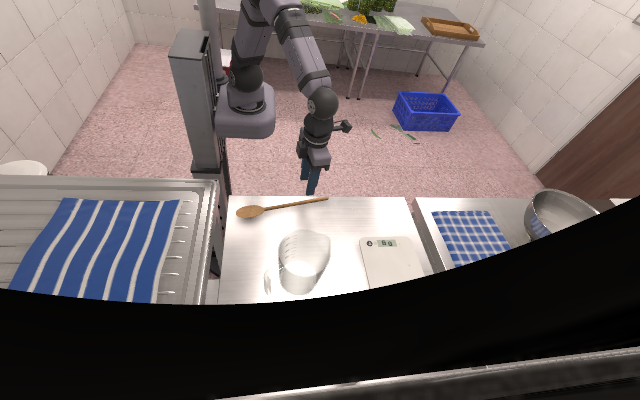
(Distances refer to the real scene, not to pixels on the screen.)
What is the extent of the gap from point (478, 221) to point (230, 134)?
90.7 centimetres

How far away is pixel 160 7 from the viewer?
282.0 centimetres

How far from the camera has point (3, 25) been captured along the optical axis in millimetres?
1503

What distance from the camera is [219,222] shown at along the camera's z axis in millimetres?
983

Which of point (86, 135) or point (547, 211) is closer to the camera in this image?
point (547, 211)

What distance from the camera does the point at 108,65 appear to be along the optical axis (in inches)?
99.14

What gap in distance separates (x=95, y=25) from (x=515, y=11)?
3.942 m

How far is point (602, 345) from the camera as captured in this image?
0.228ft

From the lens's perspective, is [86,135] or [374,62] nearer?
[86,135]

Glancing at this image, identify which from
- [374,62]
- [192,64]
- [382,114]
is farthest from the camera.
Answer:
[374,62]

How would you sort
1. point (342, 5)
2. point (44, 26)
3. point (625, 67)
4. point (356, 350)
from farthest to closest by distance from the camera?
point (342, 5), point (625, 67), point (44, 26), point (356, 350)

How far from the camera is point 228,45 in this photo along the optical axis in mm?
3169

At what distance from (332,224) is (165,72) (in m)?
2.810

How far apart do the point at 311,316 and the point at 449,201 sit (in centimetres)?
110.5

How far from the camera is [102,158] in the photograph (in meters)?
1.988

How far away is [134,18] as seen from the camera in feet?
9.405

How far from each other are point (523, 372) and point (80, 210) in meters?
0.953

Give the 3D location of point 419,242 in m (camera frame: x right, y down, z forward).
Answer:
(0.312, 0.133, 0.884)

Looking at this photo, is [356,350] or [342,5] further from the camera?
[342,5]

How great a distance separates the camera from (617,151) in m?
2.057

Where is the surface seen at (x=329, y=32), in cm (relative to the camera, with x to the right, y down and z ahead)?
(10.8, -189.7, 318.7)

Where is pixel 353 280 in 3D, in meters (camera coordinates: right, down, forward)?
(0.091, 0.219, 0.767)

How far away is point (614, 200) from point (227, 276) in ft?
5.290
